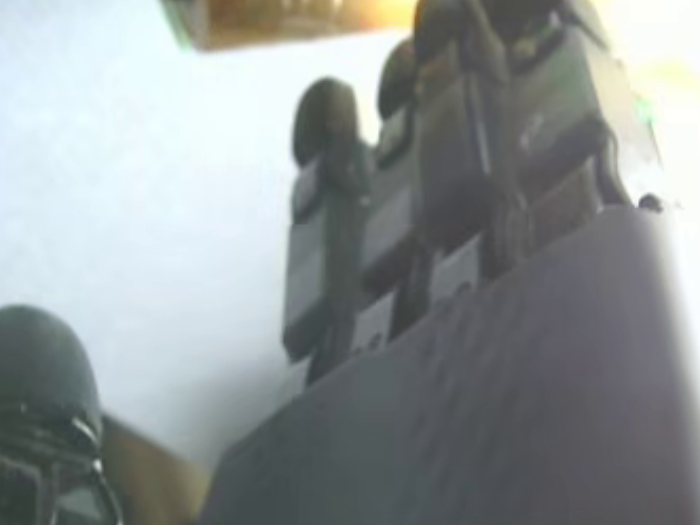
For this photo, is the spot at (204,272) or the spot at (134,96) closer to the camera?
the spot at (134,96)
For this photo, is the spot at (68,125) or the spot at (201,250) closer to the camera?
the spot at (68,125)
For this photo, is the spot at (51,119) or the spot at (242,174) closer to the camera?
the spot at (51,119)
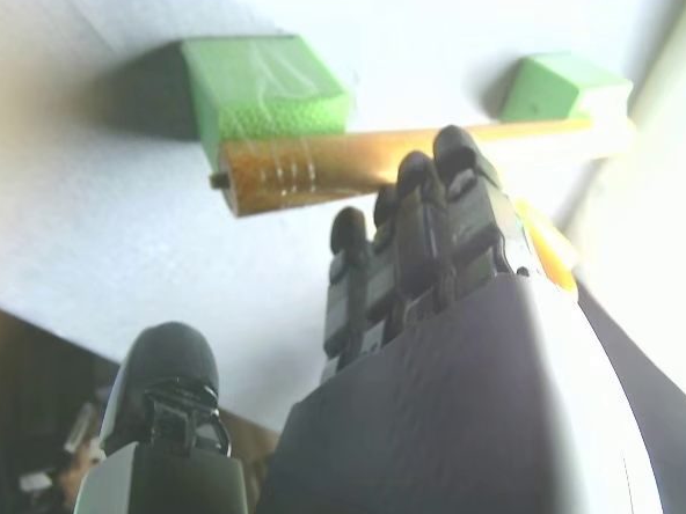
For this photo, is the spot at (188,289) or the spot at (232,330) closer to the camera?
the spot at (188,289)
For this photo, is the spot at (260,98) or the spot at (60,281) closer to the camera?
the spot at (260,98)
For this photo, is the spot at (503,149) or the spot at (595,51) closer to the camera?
the spot at (503,149)
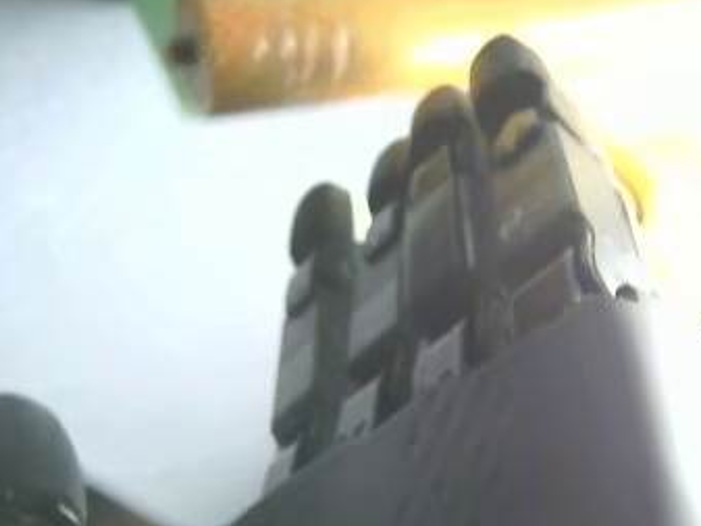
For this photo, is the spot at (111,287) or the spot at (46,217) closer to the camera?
the spot at (46,217)
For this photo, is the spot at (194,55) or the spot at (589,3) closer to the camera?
the spot at (194,55)
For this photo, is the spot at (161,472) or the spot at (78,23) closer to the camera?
the spot at (78,23)
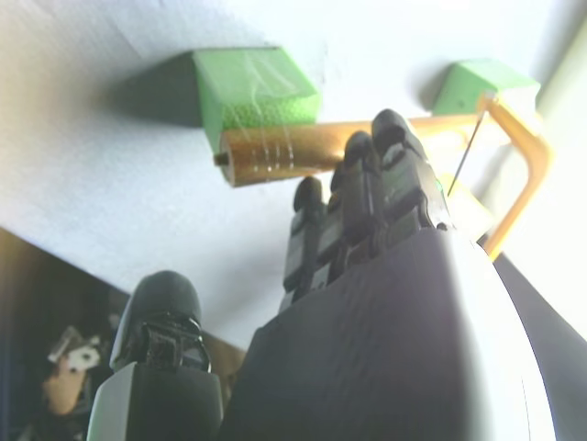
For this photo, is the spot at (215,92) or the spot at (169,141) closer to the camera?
the spot at (215,92)
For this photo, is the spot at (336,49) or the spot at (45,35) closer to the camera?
the spot at (45,35)
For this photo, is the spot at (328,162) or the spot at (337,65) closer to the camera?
the spot at (328,162)
